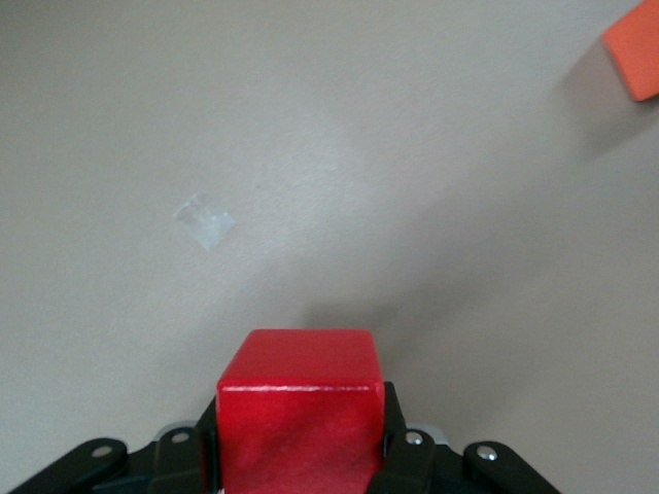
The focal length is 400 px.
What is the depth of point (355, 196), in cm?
23.6
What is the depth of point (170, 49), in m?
0.23
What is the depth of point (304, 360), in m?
0.13
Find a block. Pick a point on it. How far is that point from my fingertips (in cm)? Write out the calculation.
Where the fingertips would meet: at (307, 402), depth ≈ 16.4 cm
Block: at (301, 391), depth ≈ 11.3 cm
Forward = object depth - fingertip depth = 11.3 - 16.4 = -5.1 cm
Right of the fingertips ≈ 0.1 cm
Down from the fingertips ≈ -2.3 cm
Total distance = sqrt(forward^2 + right^2 + down^2) = sqrt((-5.1)^2 + 0.1^2 + (-2.3)^2) = 5.6 cm
